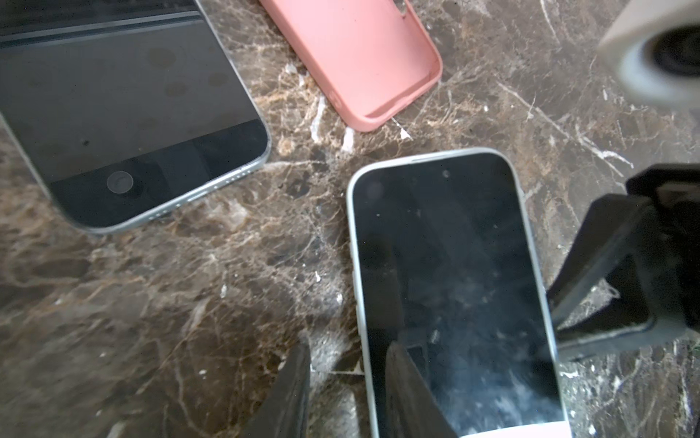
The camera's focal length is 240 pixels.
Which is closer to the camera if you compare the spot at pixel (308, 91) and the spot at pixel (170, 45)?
The spot at pixel (170, 45)
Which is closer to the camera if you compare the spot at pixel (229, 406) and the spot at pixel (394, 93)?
The spot at pixel (229, 406)
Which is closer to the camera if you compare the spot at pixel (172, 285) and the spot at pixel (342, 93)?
The spot at pixel (172, 285)
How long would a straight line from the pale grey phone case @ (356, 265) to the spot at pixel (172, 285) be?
6.8 centimetres
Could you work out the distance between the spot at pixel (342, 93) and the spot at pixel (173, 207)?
8.9 centimetres
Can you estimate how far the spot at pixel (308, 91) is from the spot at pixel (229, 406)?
12.7 centimetres
